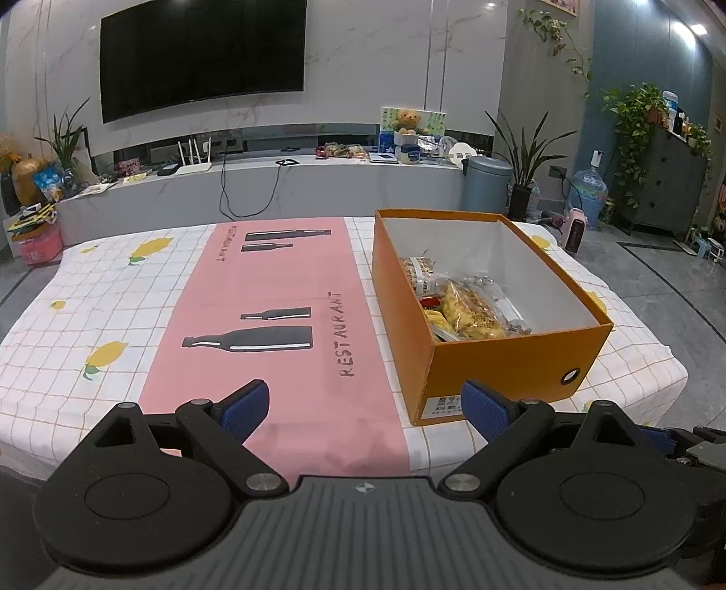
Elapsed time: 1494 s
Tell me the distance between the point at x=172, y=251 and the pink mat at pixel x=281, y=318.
around 0.328 m
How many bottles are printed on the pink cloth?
Four bottles
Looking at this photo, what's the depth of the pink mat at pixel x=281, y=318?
around 0.443 m
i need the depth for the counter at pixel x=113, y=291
around 0.473 m
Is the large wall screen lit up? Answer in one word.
No
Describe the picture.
A black gripper faces a table with a lemon-patterned cloth, a pink runner and an open orange box holding packaged items, with a large screen on the wall behind.
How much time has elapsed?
The elapsed time is 1494 seconds.
